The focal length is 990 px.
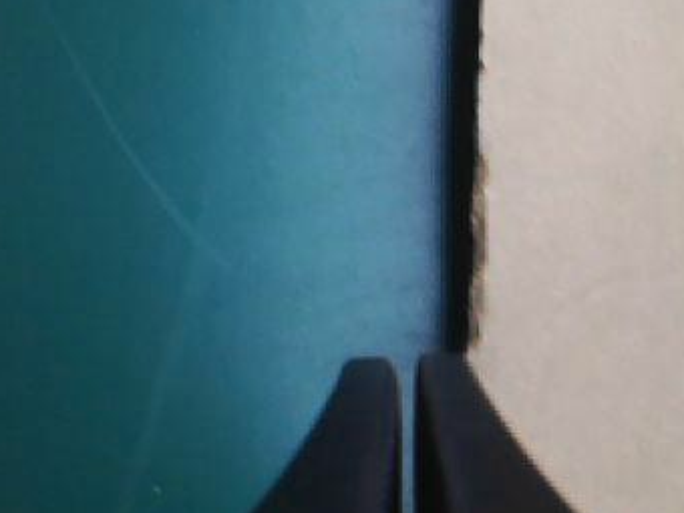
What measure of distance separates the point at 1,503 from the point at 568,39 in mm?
202

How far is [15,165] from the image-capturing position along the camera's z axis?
0.272 meters

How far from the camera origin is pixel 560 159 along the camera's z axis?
0.290 meters

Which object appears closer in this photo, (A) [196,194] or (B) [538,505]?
(B) [538,505]

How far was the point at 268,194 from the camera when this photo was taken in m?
0.280

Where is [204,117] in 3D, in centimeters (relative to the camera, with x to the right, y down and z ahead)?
(-3.9, -3.9, 28.0)

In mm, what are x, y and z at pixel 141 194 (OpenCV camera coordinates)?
(-55, -17, 275)

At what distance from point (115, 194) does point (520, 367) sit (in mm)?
121

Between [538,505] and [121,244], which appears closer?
[538,505]

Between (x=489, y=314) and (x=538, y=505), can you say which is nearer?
(x=538, y=505)

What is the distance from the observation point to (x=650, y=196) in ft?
0.960

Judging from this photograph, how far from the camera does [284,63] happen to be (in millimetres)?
285

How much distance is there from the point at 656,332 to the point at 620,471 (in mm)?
41

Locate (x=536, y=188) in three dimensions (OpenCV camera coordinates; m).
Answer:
(0.057, -0.020, 0.288)

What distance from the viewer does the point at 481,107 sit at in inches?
11.37

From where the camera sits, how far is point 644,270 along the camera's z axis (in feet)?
0.951

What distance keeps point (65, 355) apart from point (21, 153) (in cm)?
5.5

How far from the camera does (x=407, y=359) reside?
280 millimetres

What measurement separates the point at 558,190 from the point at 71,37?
14.5 cm

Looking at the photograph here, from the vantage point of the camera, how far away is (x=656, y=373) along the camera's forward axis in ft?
0.941
